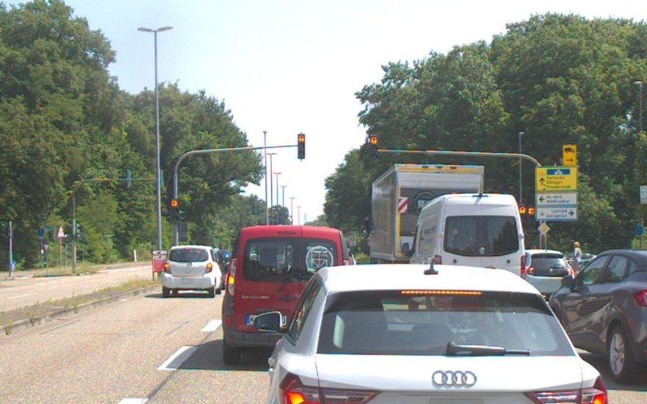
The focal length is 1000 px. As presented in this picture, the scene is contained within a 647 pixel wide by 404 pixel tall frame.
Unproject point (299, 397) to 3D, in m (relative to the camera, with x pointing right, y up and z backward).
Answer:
(-0.11, -0.87, -4.62)

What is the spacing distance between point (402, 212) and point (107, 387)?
18833 mm

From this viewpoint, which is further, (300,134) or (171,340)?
(300,134)

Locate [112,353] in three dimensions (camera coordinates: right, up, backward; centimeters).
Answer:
(-305, -207, -1434)

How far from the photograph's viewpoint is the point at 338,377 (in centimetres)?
446

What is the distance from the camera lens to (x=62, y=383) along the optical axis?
11119mm

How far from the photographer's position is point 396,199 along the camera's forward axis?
28773 millimetres

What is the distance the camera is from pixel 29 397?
9.98 meters

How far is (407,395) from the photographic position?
445 cm

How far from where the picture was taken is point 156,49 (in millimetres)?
42717

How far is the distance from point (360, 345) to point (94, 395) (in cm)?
625

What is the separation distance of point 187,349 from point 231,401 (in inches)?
205

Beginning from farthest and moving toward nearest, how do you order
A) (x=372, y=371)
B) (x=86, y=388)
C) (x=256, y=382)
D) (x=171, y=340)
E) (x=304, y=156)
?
1. (x=304, y=156)
2. (x=171, y=340)
3. (x=256, y=382)
4. (x=86, y=388)
5. (x=372, y=371)

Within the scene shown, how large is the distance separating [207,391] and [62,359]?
12.2ft

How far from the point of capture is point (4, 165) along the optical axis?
261 feet

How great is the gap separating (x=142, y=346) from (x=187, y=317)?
6.01 m

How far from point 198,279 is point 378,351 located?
2586 cm

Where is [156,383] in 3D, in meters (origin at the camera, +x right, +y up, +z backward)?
(-1.87, -1.94, -11.15)

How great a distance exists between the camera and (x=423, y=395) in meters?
4.41

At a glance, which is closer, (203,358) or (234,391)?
(234,391)

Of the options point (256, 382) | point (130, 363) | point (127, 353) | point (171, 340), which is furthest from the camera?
point (171, 340)

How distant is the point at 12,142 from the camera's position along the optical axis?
79978 mm

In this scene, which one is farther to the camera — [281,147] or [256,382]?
[281,147]
